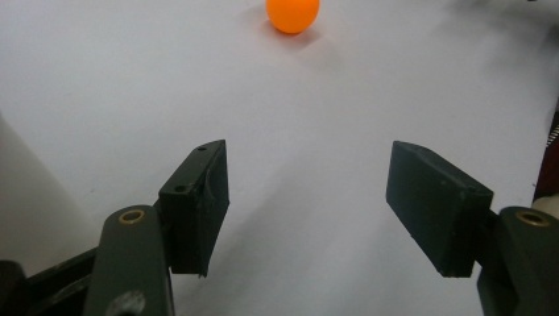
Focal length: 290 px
Q1. Estimate the real-world distance between the point at (335, 79) and the point at (33, 28). Report lengths in cm.
A1. Approx. 20.7 centimetres

Q2. Is the point at (442, 141) less than 10 centimetres away from where the picture was taken? True or false?
A2. False

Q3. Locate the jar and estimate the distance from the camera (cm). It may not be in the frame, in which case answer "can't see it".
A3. can't see it

Q4. Quick check: how far is the point at (475, 171) from the ball located at (293, 13) in cm? It may not be in the frame, in which case answer "can't see it".
A4. Approx. 16.3 centimetres

